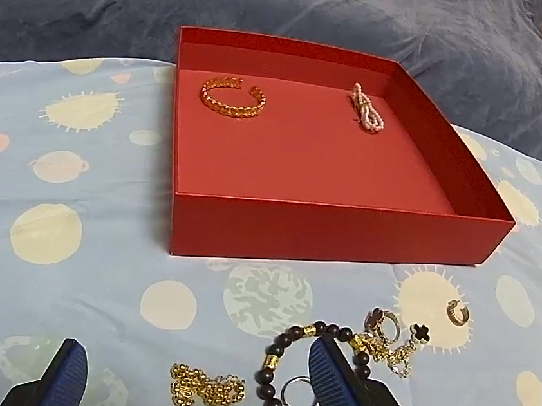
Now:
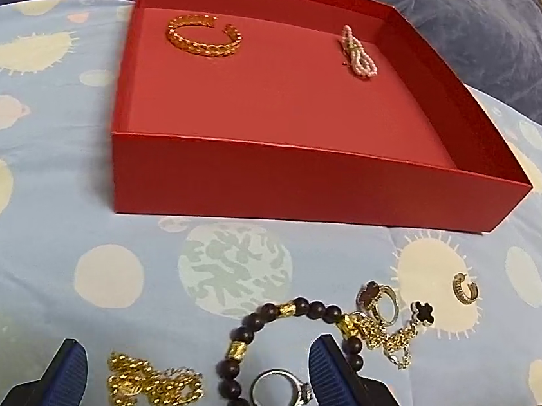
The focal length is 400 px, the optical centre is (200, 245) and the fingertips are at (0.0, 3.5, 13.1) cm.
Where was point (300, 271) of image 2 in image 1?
[319, 300]
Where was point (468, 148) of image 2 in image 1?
[462, 193]
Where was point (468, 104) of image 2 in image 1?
[461, 153]
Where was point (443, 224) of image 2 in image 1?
[439, 259]
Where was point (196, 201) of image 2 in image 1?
[235, 246]
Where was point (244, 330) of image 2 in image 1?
[276, 347]
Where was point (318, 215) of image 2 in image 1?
[333, 256]
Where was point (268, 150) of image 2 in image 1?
[294, 207]
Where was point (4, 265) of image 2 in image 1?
[80, 296]
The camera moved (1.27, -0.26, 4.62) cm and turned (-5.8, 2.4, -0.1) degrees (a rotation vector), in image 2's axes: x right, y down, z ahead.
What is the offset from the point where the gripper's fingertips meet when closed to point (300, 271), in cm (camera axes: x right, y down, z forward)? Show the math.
Match in image 1: (319, 300)
Lens distortion: too large to triangulate
Depth: about 18.1 cm
Right of the camera = (x - centre x) * depth / focal length = (300 - 200) * 18.1 / 400 = 4.5 cm
Down from the camera = (y - centre y) * depth / focal length = (271 - 245) * 18.1 / 400 = 1.2 cm
Offset = (right, down, depth) - fingertips = (4.5, 1.2, 18.1) - (0.0, 3.5, 13.1) = (4.5, -2.3, 5.0) cm
Between the fingers? no
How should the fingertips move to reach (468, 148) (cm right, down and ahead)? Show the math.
Match in image 1: (462, 193)
Lens distortion: too large to triangulate
Depth: about 23.5 cm
Right of the camera: about 19.4 cm
Down from the camera: about -7.0 cm
Offset = (right, down, depth) - fingertips = (19.4, -7.0, 23.5) - (0.0, 3.5, 13.1) = (19.4, -10.5, 10.4) cm
Between the fingers? no
